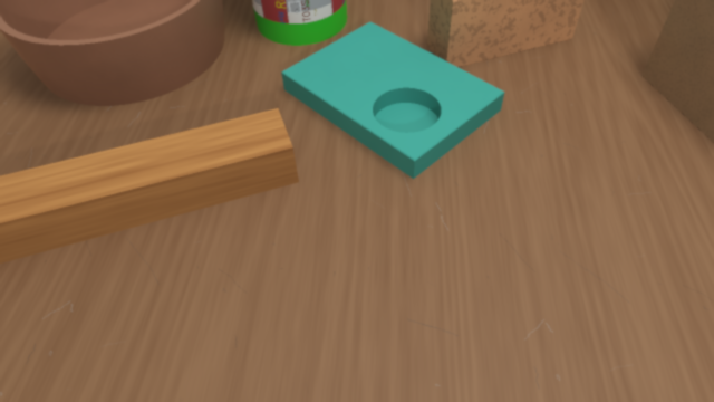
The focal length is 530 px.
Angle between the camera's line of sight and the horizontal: 50°
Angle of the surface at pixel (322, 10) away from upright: 0°
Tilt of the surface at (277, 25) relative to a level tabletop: 89°
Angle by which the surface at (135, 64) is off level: 83°
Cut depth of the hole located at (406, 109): 1.0 cm
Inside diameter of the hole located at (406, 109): 3.4 cm
